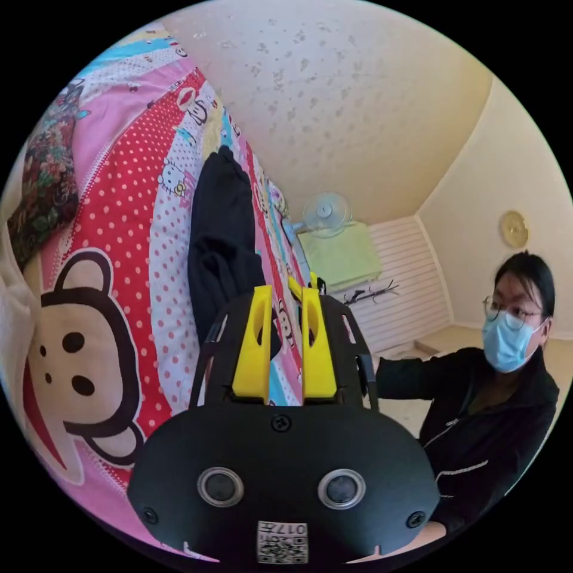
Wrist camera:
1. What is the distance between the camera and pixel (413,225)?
2.30 meters
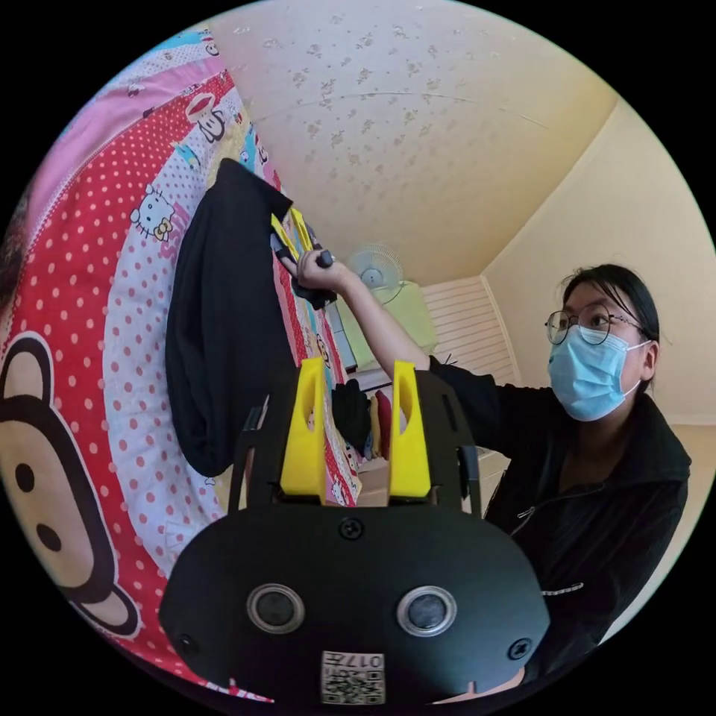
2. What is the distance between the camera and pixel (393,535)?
0.04 meters
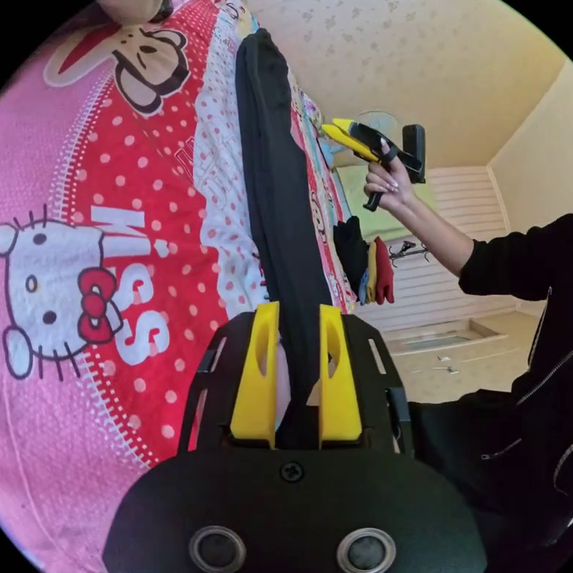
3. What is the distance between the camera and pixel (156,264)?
0.13 meters
